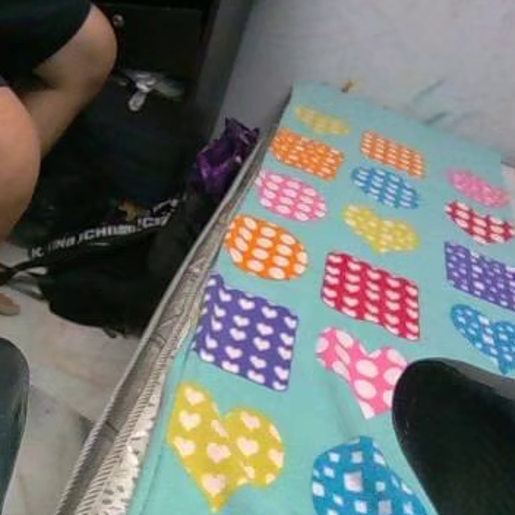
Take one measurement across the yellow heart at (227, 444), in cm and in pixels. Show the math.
Physical size ≈ 12.0 cm
Edge pixels: (187, 384), (256, 486)
Size in pixels = √((256 - 187)² + (486 - 384)²) = 123 px
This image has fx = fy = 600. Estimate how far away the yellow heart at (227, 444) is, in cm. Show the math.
Depth = focal length × physical size / size in pixels = 600 × 12.0 / 123 = 58.5 cm
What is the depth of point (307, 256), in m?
0.83
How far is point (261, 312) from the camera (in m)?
0.71
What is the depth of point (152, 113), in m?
1.18
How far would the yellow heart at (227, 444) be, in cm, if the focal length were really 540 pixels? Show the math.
Depth = focal length × physical size / size in pixels = 540 × 12.0 / 123 = 52.7 cm
